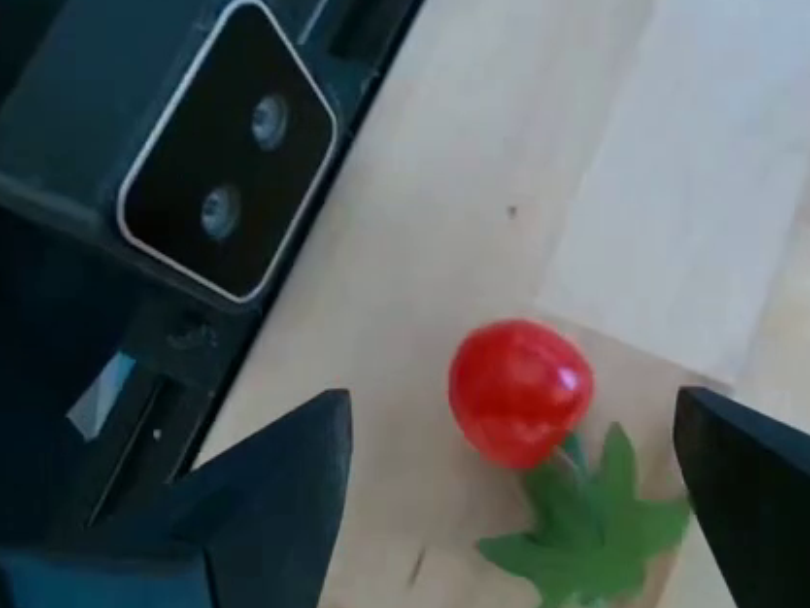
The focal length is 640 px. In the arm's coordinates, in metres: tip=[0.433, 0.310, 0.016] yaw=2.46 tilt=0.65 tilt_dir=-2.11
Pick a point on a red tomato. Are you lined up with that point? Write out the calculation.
Red tomato: pixel (519, 373)
Going straight down, the gripper lands at: (517, 417)
Gap right in the picture ≈ 0.001 m
Gap up in the picture ≈ 0.007 m
Picture right, in the arm's axes = (cos(yaw), sin(yaw)) = (cos(2.46), sin(2.46)) = (-0.777, 0.630)
Picture up, in the arm's axes = (-sin(yaw), cos(yaw)) = (-0.630, -0.777)
Move = gap right × picture right + gap up × picture up = 0.001 × (-0.777, 0.630) + 0.007 × (-0.630, -0.777) = (-0.005, -0.005) m
New position = tip + move = (0.433, 0.310) + (-0.005, -0.005) = (0.428, 0.305) m
Distance to move = √((-0.005)² + (-0.005)²) = 0.007 m
Lined up (within 0.02 m)? 0.007 < 0.02, so yes
